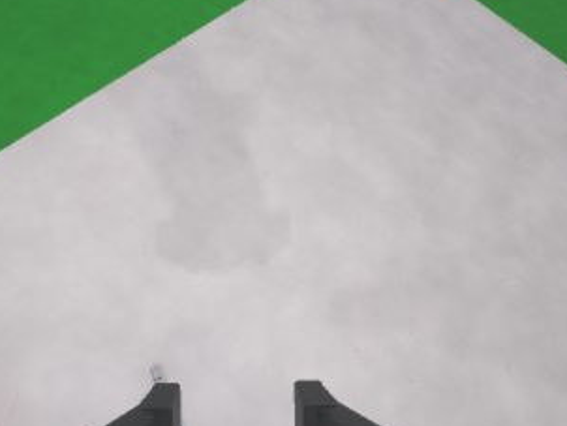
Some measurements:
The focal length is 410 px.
The spot at pixel <291, 121> is how far from the camera?
46.7 centimeters
Tell me how far into the scene the spot at pixel <284, 196> sits, measured from the camera.
41.5 centimeters
Looking at this photo, what's the depth of the spot at pixel <243, 164>?
41.7 centimeters
Which would the camera see as farther away: the spot at pixel <102, 34> or the spot at pixel <462, 378>?
The spot at pixel <102, 34>
Estimate depth: the spot at pixel <423, 0>.
67.0 centimeters
how far away is the spot at pixel <440, 417> from the camera in this shot
35.9 centimeters
Tell me how far it is between the spot at pixel <440, 417> and the spot at pixel <462, 378>.
4.5 centimeters
